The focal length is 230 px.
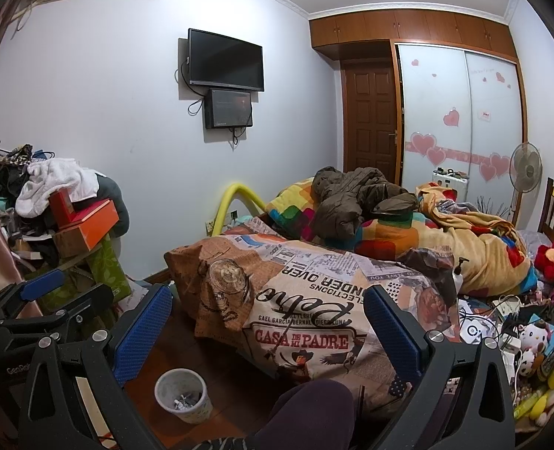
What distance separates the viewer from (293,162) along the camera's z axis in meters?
2.304

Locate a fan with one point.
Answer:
(526, 172)

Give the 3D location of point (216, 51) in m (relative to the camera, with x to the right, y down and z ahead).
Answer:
(-0.396, -1.187, 1.189)

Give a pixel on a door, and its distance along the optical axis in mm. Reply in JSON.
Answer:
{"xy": [370, 121], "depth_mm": 2671}

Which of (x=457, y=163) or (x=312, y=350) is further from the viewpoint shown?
(x=457, y=163)

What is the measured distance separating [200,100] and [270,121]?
2.468 feet

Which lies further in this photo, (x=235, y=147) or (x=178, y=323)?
(x=235, y=147)

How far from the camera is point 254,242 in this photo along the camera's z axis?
0.905 metres

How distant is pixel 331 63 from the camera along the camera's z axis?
256.6 centimetres

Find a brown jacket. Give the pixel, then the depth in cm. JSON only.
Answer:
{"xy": [353, 197], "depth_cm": 87.3}

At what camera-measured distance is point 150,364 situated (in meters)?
0.784

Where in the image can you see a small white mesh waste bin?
(183, 395)

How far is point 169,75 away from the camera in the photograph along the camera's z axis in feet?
3.548

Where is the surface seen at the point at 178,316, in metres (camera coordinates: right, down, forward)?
(-0.536, 0.509, 1.101)

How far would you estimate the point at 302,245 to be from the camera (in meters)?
0.889

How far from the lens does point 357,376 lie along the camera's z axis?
419mm

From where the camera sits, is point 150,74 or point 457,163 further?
point 457,163

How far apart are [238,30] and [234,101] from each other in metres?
0.716

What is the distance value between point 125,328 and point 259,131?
193.6cm

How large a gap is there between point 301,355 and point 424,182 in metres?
2.223

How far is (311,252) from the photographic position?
83.0 cm

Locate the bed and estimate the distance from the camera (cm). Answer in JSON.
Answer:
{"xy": [346, 275], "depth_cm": 67.6}

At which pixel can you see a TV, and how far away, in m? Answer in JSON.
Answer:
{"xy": [225, 61], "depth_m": 1.273}
